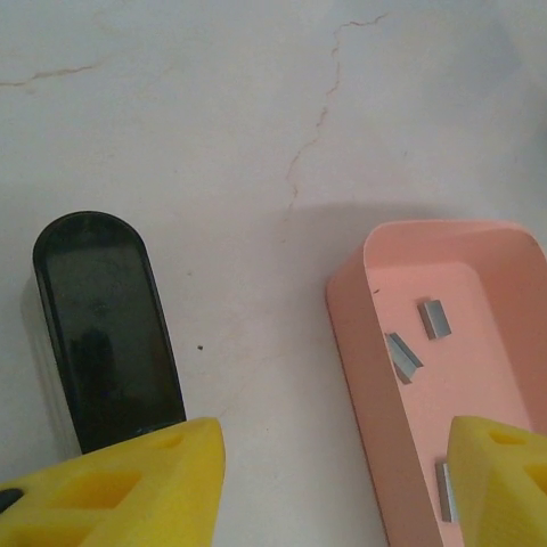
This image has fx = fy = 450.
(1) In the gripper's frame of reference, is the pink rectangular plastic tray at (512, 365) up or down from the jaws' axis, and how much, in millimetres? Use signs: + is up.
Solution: -93
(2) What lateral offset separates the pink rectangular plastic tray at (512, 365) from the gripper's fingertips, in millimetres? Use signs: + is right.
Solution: 107
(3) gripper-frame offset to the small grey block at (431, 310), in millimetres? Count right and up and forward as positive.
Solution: (53, -52, 141)
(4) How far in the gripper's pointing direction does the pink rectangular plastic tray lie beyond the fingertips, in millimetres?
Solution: 148
